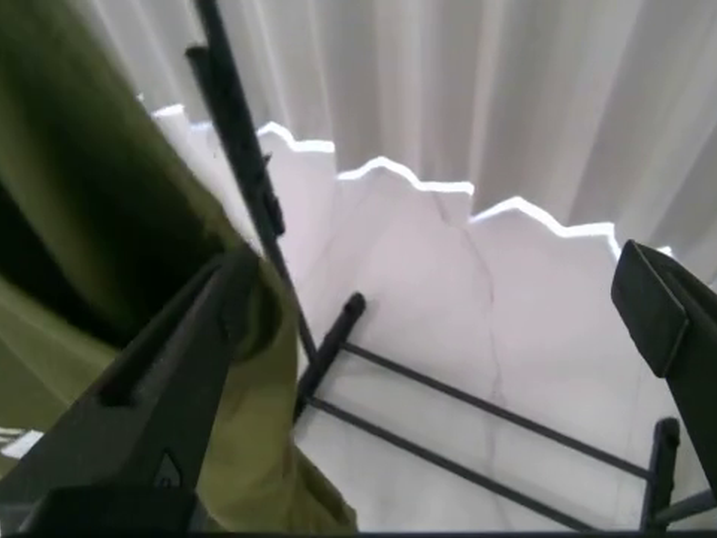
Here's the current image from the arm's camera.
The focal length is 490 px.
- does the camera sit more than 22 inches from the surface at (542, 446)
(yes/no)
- yes
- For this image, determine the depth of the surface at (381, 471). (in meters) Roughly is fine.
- It's roughly 0.94 meters from the lens.
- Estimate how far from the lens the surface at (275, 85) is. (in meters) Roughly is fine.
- Maybe 1.43 meters.
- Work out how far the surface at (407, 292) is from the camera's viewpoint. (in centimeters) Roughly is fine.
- The surface at (407, 292) sits about 119 centimeters away.
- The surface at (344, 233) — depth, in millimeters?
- It's roughly 1320 millimeters from the lens.
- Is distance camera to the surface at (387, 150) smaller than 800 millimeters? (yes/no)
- no
